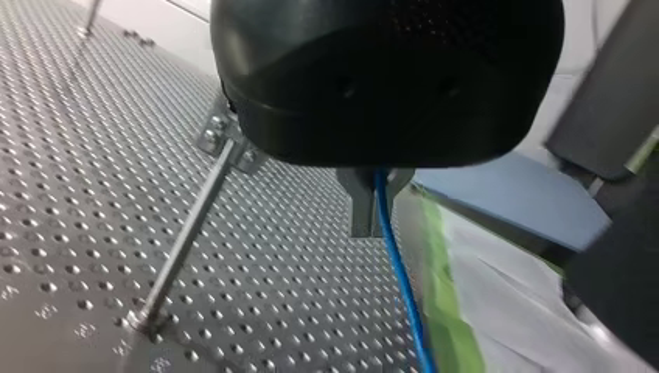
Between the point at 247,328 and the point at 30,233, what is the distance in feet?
0.439

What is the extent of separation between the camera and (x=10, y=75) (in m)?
0.431

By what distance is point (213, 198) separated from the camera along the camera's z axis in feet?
0.737

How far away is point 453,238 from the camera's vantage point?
2.227 feet

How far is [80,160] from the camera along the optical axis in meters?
0.360

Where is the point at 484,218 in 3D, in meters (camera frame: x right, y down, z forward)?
(0.283, 0.032, 0.896)

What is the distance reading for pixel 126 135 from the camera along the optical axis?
0.440 metres

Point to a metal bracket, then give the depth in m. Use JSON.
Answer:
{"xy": [224, 140], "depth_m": 0.213}

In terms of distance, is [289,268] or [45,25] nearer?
[289,268]

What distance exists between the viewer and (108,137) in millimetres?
422

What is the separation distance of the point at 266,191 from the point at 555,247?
0.669 meters

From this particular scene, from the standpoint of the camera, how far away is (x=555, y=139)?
4.634ft

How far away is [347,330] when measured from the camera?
0.337 metres

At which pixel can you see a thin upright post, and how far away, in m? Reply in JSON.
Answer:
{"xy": [187, 237], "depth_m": 0.231}

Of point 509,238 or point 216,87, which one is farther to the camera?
point 509,238

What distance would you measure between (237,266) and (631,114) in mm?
1204

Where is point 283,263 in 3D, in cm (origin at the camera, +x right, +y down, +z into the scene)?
(-4.1, 4.9, 37.4)

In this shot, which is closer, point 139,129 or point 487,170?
point 139,129

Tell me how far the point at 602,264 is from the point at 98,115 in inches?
30.33
